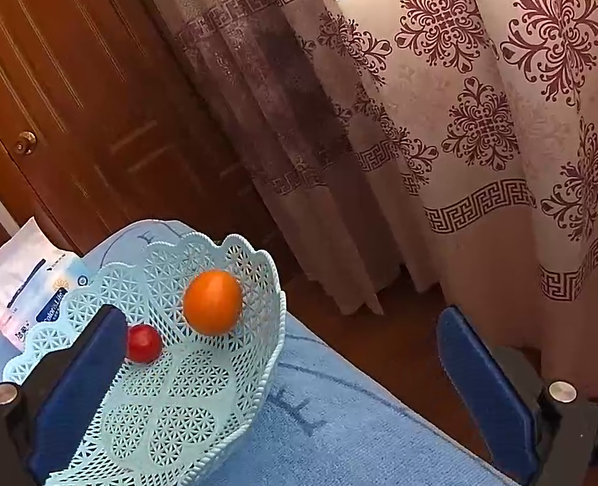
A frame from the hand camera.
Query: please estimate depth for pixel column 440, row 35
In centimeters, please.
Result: approximately 43.5 centimeters
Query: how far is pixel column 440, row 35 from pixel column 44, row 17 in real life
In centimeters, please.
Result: approximately 111.1 centimeters
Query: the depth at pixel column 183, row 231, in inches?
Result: approximately 18.0 inches
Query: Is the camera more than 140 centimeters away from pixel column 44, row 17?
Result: no
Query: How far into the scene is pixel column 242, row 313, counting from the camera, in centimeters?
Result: approximately 24.3 centimeters
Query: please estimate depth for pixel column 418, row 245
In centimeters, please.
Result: approximately 95.8 centimeters
